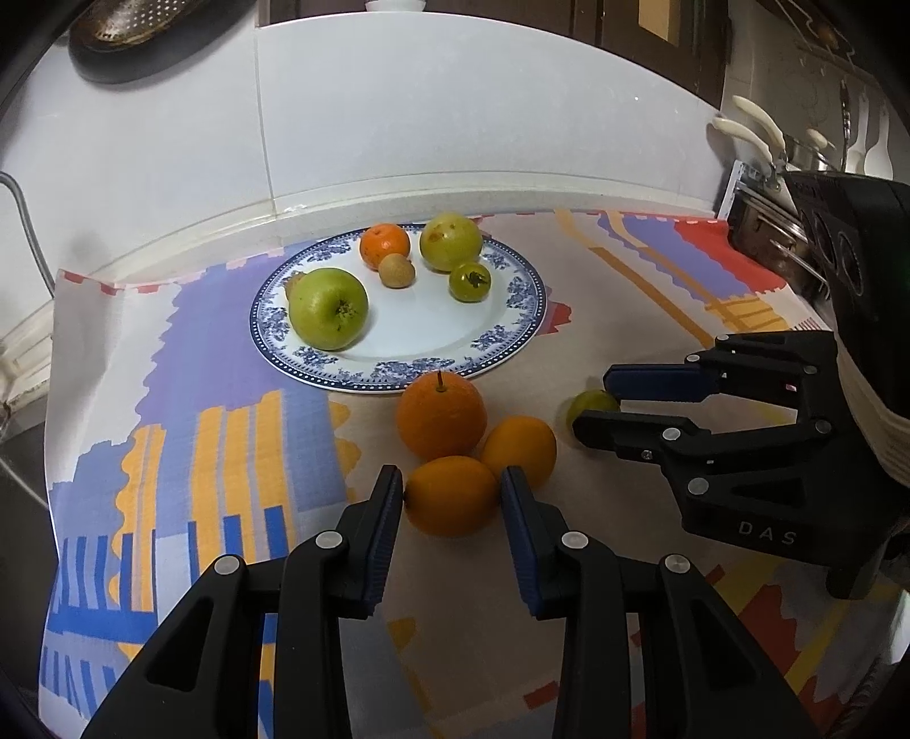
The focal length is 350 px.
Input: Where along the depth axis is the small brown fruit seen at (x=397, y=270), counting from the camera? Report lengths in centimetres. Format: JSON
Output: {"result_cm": 24.5}
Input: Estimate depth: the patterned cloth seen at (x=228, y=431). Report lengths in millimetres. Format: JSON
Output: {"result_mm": 166}
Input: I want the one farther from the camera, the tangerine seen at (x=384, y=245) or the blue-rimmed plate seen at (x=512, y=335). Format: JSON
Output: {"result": "tangerine"}
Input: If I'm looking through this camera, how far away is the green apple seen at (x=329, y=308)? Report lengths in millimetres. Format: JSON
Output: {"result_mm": 183}
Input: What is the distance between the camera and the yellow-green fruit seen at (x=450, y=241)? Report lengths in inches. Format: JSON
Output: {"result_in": 9.7}
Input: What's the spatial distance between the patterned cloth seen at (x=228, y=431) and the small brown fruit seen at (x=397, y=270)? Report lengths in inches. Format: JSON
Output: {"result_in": 6.3}
